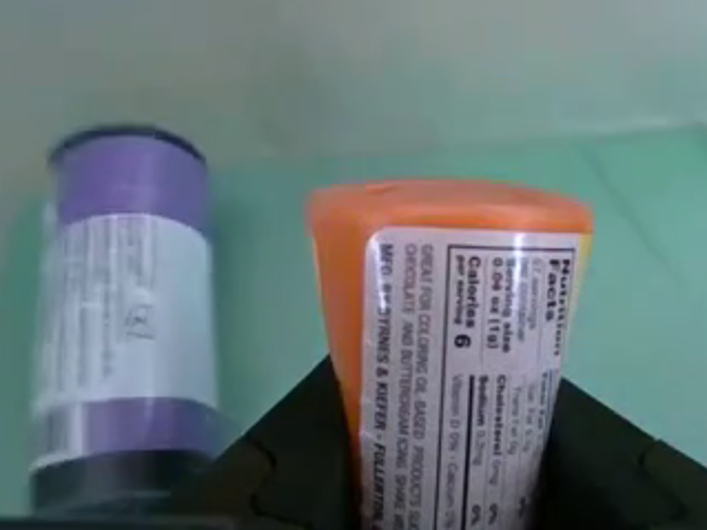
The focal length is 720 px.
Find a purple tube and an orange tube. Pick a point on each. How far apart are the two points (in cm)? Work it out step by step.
Purple tube: at (125, 327), depth: about 12.7 cm
Orange tube: at (448, 400), depth: about 7.1 cm
Gap in the image plane: about 5.0 cm
Depth gap = 12.7 - 7.1 = 5.6 cm
Straight-line distance = sqrt(gap in the image plane^2 + depth gap^2) = sqrt(5.0^2 + 5.6^2) = 7.5 cm
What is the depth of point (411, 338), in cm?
7.1
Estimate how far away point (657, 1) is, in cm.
20.0
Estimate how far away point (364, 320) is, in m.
0.07
